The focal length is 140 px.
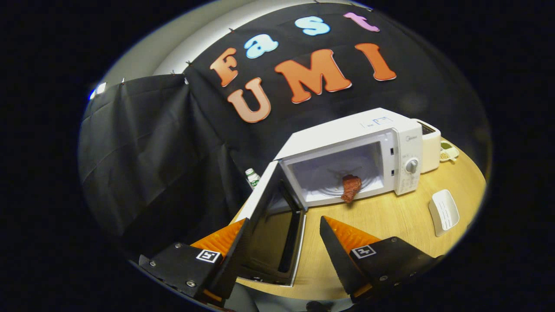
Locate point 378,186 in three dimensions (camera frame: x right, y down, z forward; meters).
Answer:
(0.302, 0.090, 0.367)

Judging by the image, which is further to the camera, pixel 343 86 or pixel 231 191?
pixel 231 191

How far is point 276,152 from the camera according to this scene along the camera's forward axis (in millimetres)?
1006

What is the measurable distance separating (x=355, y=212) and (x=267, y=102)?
2.610ft

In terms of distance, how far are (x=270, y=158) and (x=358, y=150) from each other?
64.5 centimetres

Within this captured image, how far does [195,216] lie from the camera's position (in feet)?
2.331

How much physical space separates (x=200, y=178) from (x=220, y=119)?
0.498 m

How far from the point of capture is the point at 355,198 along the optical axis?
404 millimetres

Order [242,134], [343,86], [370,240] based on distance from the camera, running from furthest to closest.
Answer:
[242,134] → [343,86] → [370,240]

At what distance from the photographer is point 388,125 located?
0.282 meters

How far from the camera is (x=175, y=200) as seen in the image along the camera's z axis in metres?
0.629

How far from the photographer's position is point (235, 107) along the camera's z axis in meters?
0.879

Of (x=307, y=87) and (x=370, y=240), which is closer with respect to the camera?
(x=370, y=240)

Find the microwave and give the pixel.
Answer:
[347,152]

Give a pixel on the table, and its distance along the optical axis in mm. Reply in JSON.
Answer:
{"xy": [390, 217], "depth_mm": 283}

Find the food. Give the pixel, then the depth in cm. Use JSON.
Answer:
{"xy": [350, 187], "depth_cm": 38.1}

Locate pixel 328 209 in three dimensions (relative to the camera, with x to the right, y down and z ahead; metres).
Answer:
(0.160, 0.186, 0.443)

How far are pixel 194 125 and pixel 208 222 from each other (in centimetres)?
77.8

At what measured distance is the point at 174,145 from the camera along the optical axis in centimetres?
69.1

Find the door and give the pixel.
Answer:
(271, 217)

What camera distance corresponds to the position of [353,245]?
7.6 centimetres
